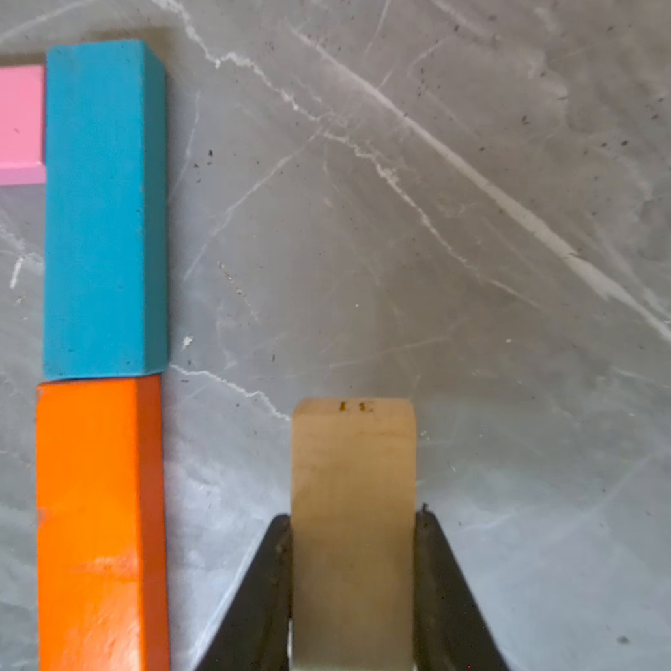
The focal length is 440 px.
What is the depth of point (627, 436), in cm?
12.8
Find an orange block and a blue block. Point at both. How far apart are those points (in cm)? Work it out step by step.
Orange block: pixel (99, 420), depth ≈ 12.1 cm
Blue block: pixel (103, 81), depth ≈ 12.7 cm
Gap in the image plane ≈ 9.0 cm
Depth gap = 12.7 - 12.1 = 0.6 cm
Distance = sqrt(gap in the image plane^2 + depth gap^2) = sqrt(9.0^2 + 0.6^2) = 9.0 cm
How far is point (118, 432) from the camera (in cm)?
12.1
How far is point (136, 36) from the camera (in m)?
0.145
